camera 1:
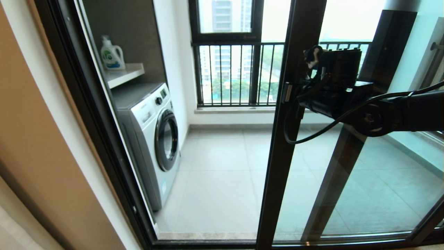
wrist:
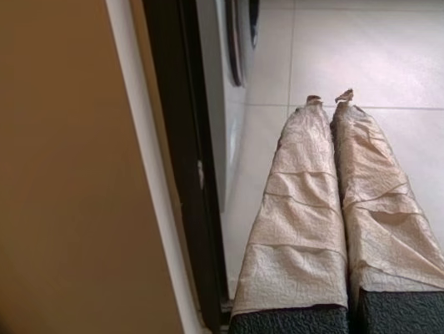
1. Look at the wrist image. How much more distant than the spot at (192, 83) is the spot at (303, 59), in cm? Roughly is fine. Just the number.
113
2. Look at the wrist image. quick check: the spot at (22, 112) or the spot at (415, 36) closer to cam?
spot at (22, 112)
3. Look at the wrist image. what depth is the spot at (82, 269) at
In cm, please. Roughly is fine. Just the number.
71
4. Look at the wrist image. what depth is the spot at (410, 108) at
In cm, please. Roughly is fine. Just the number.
151
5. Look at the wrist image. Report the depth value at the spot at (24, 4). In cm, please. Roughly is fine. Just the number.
46
